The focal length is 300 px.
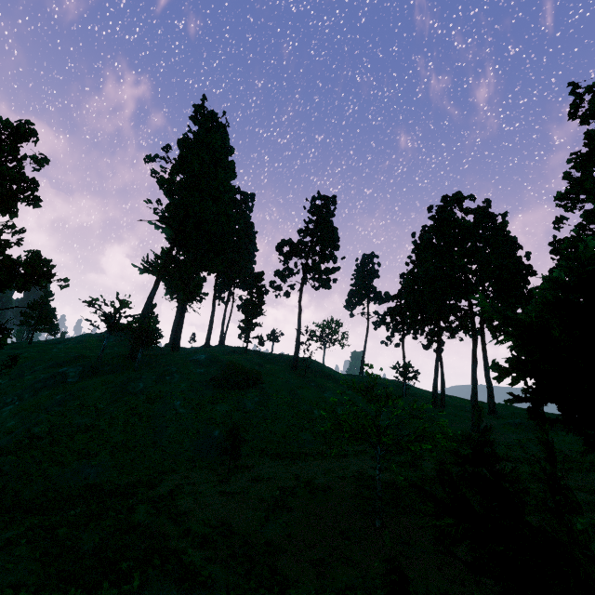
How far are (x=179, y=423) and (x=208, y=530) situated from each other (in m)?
17.0

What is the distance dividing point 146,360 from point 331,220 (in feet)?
141

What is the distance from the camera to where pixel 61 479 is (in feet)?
67.3

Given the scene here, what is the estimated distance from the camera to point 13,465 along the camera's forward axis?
20.9m

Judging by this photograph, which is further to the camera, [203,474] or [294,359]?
[294,359]

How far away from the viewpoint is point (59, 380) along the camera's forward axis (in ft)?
117

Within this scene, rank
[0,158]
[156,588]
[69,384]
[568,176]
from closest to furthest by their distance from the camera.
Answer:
[156,588], [568,176], [0,158], [69,384]

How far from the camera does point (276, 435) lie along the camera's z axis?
30.1 meters

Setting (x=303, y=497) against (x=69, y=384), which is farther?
(x=69, y=384)

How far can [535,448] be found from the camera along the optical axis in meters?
27.4

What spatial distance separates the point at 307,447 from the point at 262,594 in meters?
18.8

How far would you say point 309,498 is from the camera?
17.2 meters

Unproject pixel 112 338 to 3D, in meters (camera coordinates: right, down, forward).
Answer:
(-37.84, 8.48, 61.00)

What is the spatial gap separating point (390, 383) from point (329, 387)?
2367 cm

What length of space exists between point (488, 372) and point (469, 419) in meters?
10.2

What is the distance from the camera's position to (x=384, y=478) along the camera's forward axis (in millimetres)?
20578

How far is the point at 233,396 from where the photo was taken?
35375 mm

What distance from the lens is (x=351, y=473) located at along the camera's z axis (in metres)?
21.9

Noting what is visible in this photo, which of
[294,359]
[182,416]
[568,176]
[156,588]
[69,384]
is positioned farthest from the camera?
[294,359]

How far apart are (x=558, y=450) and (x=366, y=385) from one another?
83.6 ft

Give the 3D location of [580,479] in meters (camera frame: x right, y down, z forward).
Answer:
(20.25, 13.00, 21.28)

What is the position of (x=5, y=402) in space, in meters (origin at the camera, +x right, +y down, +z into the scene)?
(-31.07, 11.11, 31.61)

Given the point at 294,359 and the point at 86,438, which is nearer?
the point at 86,438
